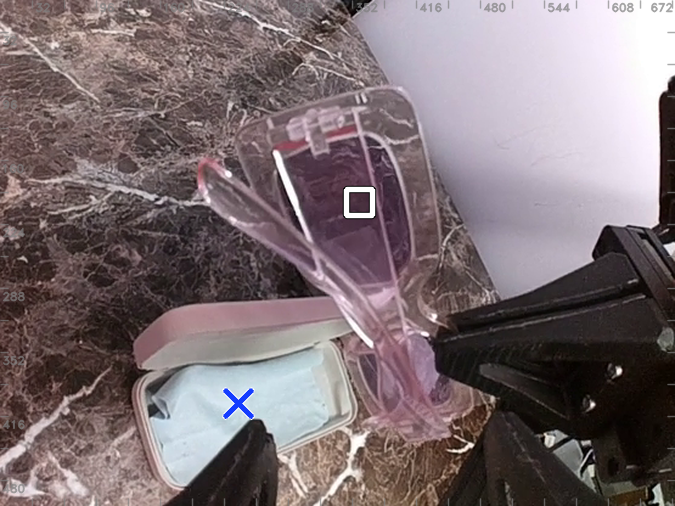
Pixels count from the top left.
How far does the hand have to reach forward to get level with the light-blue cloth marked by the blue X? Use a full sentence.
The remaining forward travel before the fingers are even with the light-blue cloth marked by the blue X is 10.5 cm.
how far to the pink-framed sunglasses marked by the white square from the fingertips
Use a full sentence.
The straight-line distance between the gripper tips and the pink-framed sunglasses marked by the white square is 5.7 cm.
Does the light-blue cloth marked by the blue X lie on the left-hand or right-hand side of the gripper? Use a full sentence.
The light-blue cloth marked by the blue X lies to the gripper's left.
